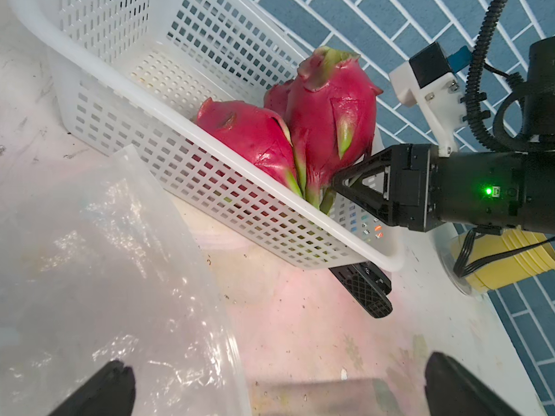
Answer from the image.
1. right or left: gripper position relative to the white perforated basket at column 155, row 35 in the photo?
right
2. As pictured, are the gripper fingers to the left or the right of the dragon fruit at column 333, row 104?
left
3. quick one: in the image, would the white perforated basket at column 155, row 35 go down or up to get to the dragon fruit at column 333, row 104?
down
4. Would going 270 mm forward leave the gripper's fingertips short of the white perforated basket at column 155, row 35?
yes
